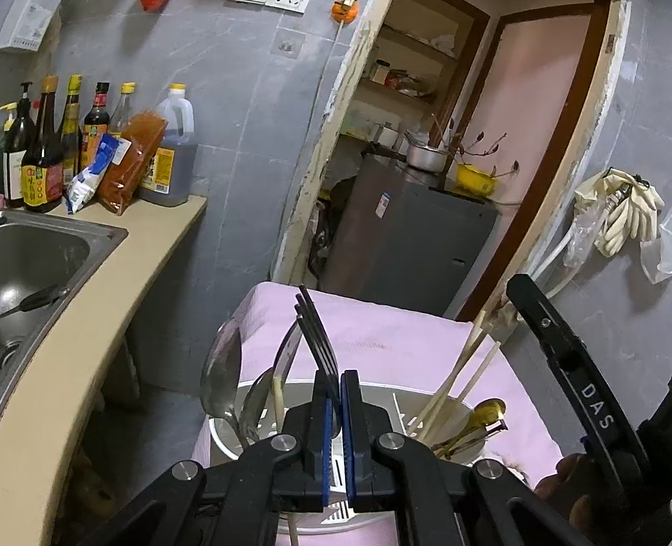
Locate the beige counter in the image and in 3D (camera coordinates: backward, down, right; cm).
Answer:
(81, 341), at (-25.9, 6.8, -27.9)

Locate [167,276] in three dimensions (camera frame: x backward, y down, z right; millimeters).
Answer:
(-766, 2, -449)

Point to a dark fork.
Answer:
(317, 336)

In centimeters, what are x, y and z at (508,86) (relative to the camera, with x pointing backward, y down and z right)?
(-129.3, -101.5, 90.7)

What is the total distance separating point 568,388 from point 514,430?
373 mm

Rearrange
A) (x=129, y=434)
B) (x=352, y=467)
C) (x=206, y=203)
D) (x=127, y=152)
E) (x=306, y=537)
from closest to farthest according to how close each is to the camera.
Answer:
(x=352, y=467)
(x=306, y=537)
(x=127, y=152)
(x=206, y=203)
(x=129, y=434)

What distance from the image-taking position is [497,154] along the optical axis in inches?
53.13

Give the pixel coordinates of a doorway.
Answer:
(443, 144)

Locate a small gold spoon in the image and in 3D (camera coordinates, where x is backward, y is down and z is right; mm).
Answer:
(486, 411), at (-196, 98, 110)

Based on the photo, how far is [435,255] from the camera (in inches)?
51.07

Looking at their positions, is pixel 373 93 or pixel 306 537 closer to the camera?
pixel 306 537

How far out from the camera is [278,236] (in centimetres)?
76.8

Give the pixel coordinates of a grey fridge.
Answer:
(412, 232)

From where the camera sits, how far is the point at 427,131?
1.87 metres

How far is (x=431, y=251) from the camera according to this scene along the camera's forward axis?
1.28 metres

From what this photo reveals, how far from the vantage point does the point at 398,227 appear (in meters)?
1.19

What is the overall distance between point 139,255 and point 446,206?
3.549 feet

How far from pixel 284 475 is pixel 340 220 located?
1683 millimetres

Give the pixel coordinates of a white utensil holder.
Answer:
[381, 397]

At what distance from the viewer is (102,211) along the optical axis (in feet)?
1.61

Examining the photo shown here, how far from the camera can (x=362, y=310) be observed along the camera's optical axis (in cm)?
48.9

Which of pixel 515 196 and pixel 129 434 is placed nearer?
pixel 129 434

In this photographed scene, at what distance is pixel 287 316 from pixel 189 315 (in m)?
0.55
